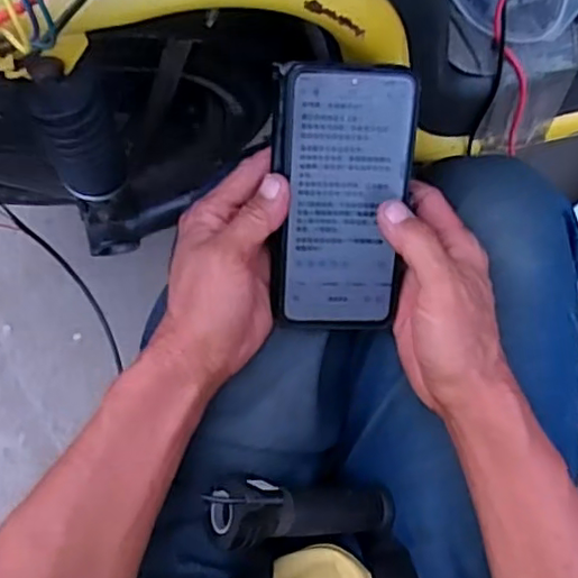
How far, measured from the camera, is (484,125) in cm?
56.5

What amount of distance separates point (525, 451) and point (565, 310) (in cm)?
13.1

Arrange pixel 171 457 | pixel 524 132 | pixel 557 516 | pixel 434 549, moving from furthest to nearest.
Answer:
1. pixel 524 132
2. pixel 434 549
3. pixel 171 457
4. pixel 557 516

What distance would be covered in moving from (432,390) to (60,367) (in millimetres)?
610

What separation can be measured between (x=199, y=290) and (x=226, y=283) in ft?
0.053

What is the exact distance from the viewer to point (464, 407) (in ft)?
1.273

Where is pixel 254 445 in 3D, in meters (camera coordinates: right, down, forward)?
(-0.023, 0.105, 0.453)

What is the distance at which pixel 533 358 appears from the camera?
44.8cm

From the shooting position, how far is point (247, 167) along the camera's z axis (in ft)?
1.370

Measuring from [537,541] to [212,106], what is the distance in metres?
0.523

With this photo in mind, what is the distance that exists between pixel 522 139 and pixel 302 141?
0.276 meters

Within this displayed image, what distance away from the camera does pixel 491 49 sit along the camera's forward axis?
508 millimetres

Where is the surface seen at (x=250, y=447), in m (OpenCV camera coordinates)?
(-0.026, 0.106, 0.453)

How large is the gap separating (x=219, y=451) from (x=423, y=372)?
0.147m

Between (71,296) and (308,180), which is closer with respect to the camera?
(308,180)

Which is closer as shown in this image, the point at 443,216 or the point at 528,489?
the point at 528,489

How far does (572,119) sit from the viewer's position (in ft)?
1.937

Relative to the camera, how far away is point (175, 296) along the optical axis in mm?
398

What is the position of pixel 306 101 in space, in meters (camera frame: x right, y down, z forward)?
(0.010, -0.107, 0.394)

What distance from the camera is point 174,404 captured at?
0.394 m

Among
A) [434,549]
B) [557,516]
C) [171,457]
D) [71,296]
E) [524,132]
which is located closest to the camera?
[557,516]

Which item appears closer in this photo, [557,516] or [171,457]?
[557,516]

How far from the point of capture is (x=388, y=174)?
412 mm
